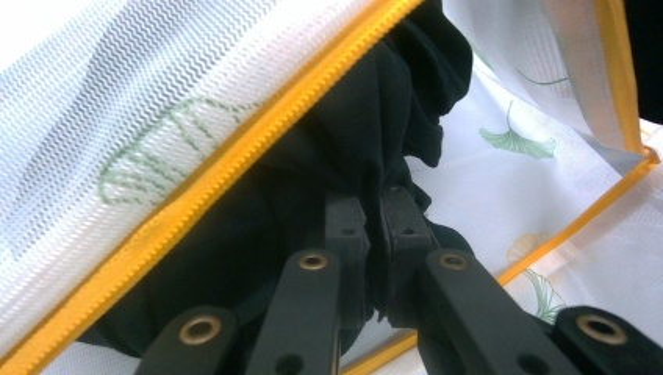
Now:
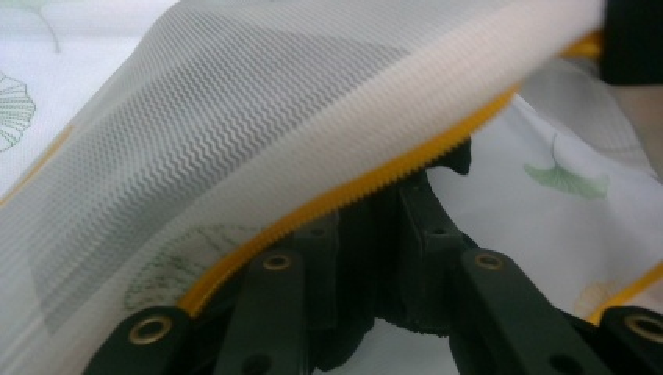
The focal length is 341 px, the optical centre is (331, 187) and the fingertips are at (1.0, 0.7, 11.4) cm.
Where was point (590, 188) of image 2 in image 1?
[539, 150]
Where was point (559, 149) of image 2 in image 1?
[513, 116]
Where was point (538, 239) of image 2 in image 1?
[485, 194]
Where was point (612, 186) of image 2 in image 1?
[558, 149]
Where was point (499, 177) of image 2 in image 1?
[455, 138]
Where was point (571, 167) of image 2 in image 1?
[523, 132]
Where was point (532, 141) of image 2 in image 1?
[489, 108]
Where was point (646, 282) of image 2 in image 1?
[570, 231]
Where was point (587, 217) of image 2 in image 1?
[532, 175]
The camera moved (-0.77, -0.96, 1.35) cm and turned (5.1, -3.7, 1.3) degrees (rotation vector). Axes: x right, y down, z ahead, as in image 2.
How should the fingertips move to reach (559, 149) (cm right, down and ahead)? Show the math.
Same point in image 1: (513, 116)
Lens distortion: small
Corrected for the turn = (513, 116) rotated by (-5.1, 3.7, -1.3) degrees = (538, 141)
Parallax in x = 538 - 559 = -21 px
Pixels from centre = 538 - 331 = 207 px
Depth = (focal length * move right - pixels from centre * move ahead) / parallax = (341 * (-0.77) - 207 * 1.35) / (-21) = (-262.57 - 279.45) / (-21) = -542.02 / (-21) = 25.8 cm
Right of the camera ≈ 17.4 cm
Down from the camera ≈ -3.0 cm
Offset = (right, down, depth) - fingertips = (17.4, -3.0, 25.8) - (1.0, 0.7, 11.4) = (16.4, -3.7, 14.4) cm
If I closed now, would that point be between the fingertips? no
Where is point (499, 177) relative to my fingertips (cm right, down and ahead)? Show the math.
Same point in image 1: (455, 138)
Lens distortion: small
Corrected for the turn = (455, 138) rotated by (-5.1, 3.7, -1.3) degrees = (478, 165)
Parallax in x = 478 - 499 = -21 px
Pixels from centre = 478 - 331 = 147 px
Depth = (focal length * move right - pixels from centre * move ahead) / parallax = (341 * (-0.77) - 147 * 1.35) / (-21) = (-262.57 - 198.45) / (-21) = -461.02 / (-21) = 22.0 cm
Right of the camera = (x - centre x) * depth / focal length = (499 - 331) * 22.0 / 341 = 10.8 cm
Down from the camera = (y - centre y) * depth / focal length = (177 - 187) * 22.0 / 341 = -0.6 cm
Offset = (right, down, depth) - fingertips = (10.8, -0.6, 22.0) - (1.0, 0.7, 11.4) = (9.8, -1.3, 10.6) cm
If I closed now, would that point be between the fingertips? no
